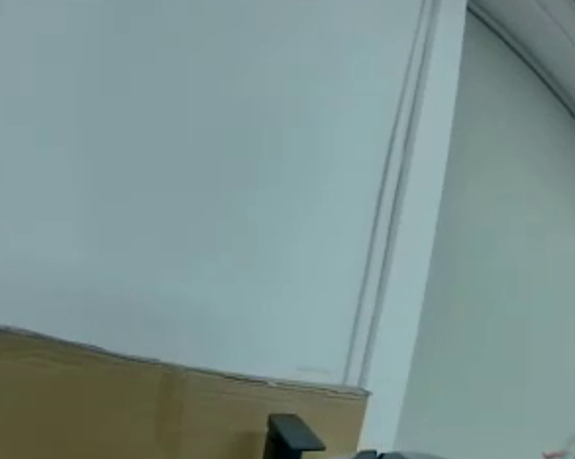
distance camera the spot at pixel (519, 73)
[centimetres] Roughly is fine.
Approximately 115 centimetres
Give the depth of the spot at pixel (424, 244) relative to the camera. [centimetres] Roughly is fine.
Approximately 54 centimetres
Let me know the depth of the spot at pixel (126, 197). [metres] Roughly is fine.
Approximately 0.46 metres
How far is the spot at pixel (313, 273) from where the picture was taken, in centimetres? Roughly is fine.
Approximately 50 centimetres
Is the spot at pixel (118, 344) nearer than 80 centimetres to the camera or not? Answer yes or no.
Yes
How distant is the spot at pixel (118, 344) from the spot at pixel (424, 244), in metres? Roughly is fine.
Approximately 0.55 metres
